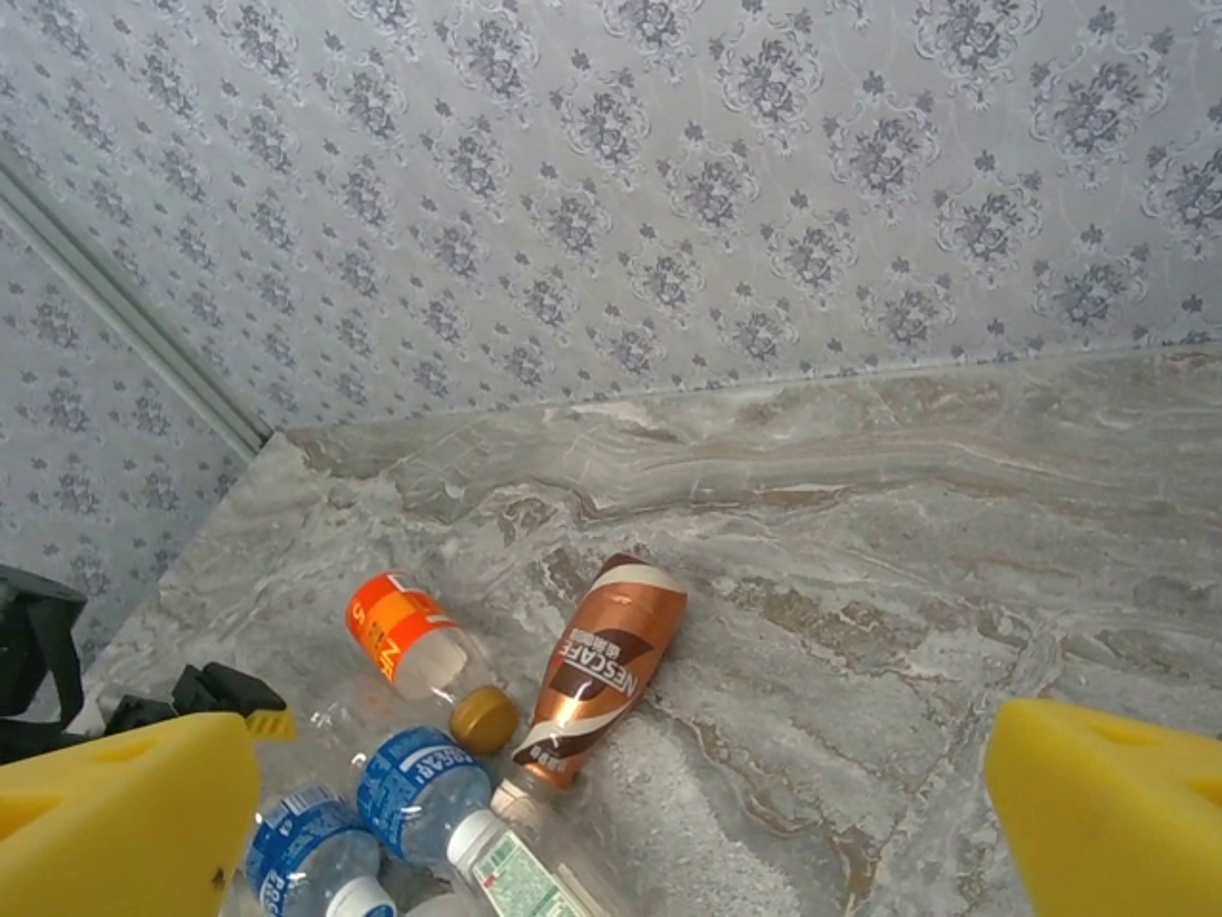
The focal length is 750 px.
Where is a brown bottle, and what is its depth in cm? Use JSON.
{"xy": [613, 644], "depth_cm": 42.9}
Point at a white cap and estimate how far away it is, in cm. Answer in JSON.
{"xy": [482, 826], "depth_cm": 39.1}
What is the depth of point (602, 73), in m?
0.49
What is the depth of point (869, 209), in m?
0.50
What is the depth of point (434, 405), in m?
0.80
